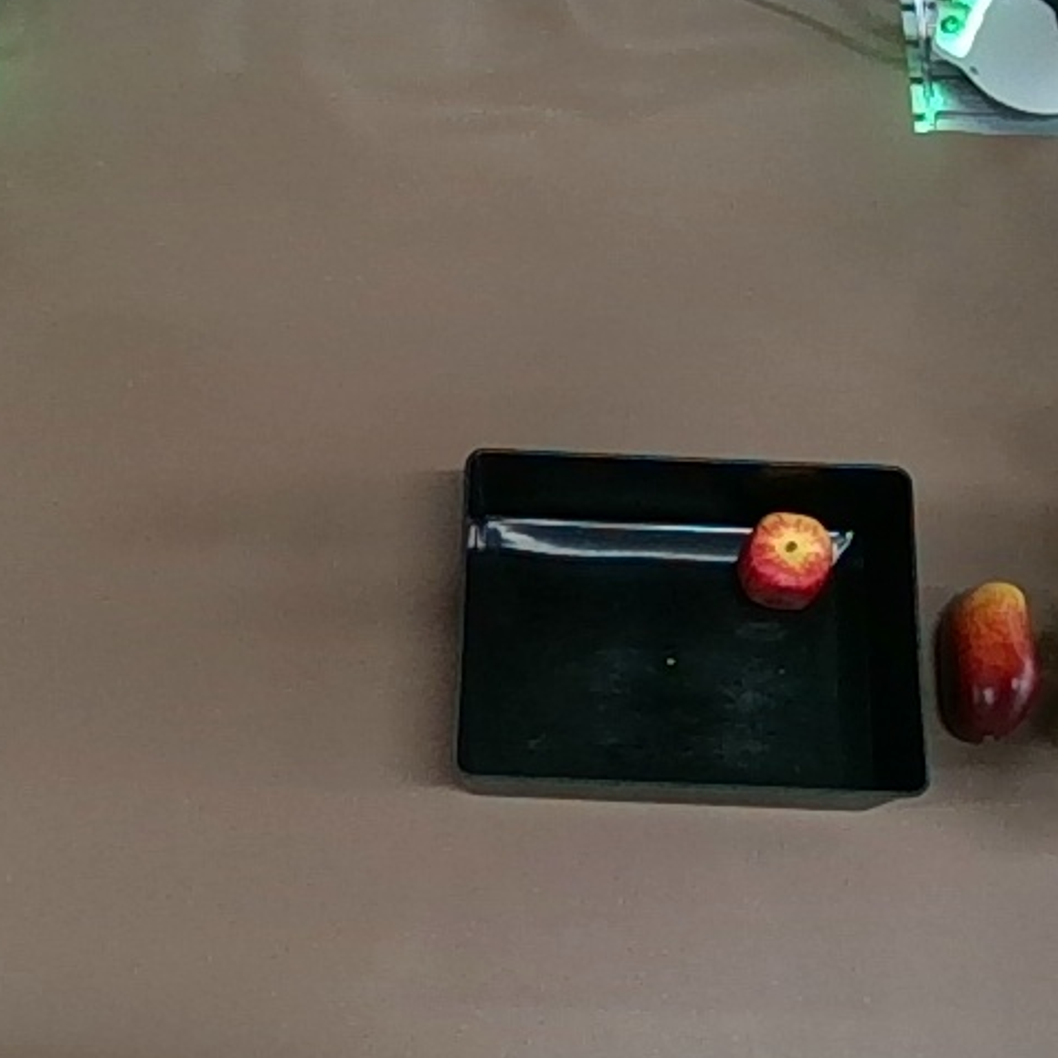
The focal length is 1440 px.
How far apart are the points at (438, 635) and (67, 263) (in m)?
0.452
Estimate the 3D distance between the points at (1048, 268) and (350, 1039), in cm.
84.4
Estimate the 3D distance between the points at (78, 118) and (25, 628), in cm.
46.7
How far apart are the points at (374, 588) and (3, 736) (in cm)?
30.1
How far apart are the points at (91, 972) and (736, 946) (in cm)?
46.0
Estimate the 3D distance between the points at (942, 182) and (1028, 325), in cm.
15.0
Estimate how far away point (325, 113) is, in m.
1.242
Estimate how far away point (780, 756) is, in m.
1.070
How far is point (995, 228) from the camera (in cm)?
121.6
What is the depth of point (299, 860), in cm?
104.8
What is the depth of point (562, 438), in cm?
115.7
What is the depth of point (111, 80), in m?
1.268
